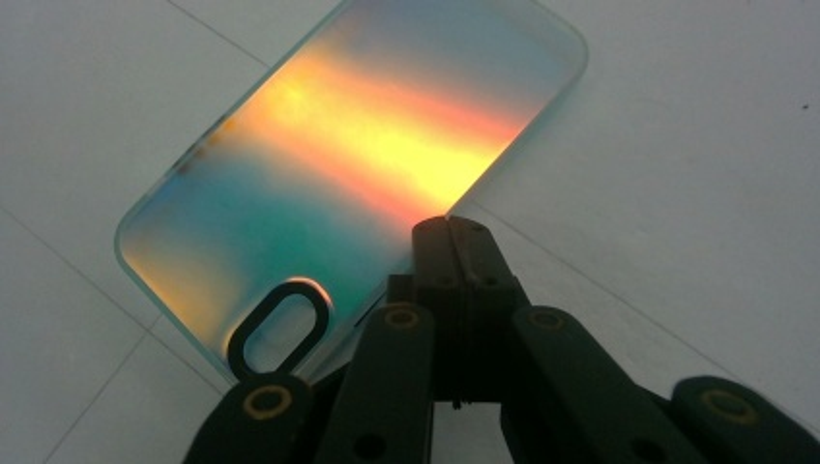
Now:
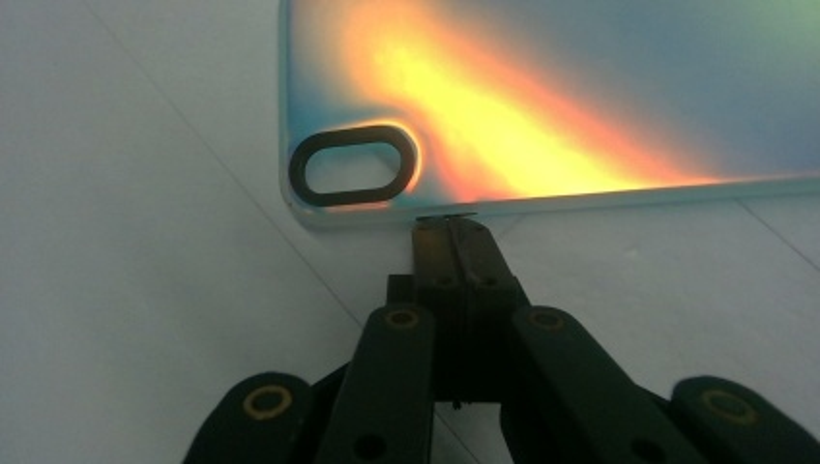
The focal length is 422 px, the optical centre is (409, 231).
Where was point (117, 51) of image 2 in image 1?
out of view
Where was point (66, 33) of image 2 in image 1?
out of view
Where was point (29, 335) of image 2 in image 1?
out of view
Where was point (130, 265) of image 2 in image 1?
out of view
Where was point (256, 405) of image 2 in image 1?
on the gripper
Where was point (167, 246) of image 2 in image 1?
out of view
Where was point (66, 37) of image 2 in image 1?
out of view
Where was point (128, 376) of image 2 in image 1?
out of view
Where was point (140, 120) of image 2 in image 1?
out of view
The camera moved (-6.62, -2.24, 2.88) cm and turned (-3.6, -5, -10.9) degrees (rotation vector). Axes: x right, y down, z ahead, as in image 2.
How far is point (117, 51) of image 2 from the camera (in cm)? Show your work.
In image 1: out of view, so can't triangulate
Depth by eye ≈ 13.3 cm
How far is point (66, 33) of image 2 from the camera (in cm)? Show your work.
In image 1: out of view, so can't triangulate
Depth by eye ≈ 13.7 cm
